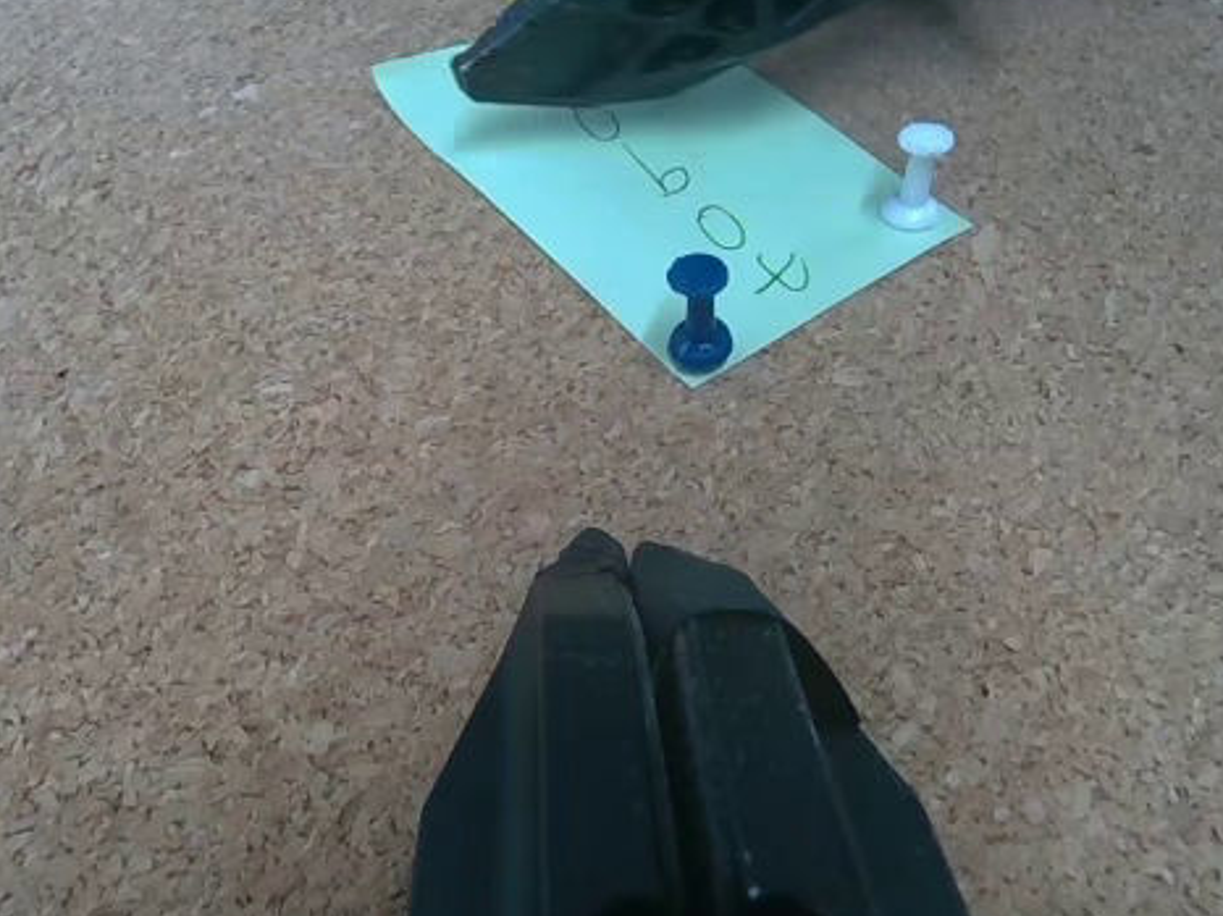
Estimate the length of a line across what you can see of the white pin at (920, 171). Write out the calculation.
Real size ~ 1.4 cm
Opposite edges: (907, 229), (932, 124)
Size in pixels = sqrt((932 - 907)**2 + (229 - 124)**2) = 108 px
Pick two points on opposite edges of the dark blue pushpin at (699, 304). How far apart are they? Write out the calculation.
Real size ~ 1.5 cm
Opposite edges: (699, 253), (699, 374)
Size in pixels = 374 - 253 = 121 px
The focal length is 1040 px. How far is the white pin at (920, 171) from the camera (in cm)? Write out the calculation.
Distance = focal length * real size / size in pixels = 1040 * 1.4 / 108 = 13.5 cm
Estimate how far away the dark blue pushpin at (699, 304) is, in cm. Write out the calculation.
Distance = focal length * real size / size in pixels = 1040 * 1.5 / 121 = 12.9 cm
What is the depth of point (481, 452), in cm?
12.0
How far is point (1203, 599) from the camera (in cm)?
10.7
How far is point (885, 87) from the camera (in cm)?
16.1
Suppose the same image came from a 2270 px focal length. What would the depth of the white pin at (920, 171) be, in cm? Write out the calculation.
Distance = focal length * real size / size in pixels = 2270 * 1.4 / 108 = 29.4 cm
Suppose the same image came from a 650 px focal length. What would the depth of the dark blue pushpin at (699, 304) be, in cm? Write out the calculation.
Distance = focal length * real size / size in pixels = 650 * 1.5 / 121 = 8.1 cm
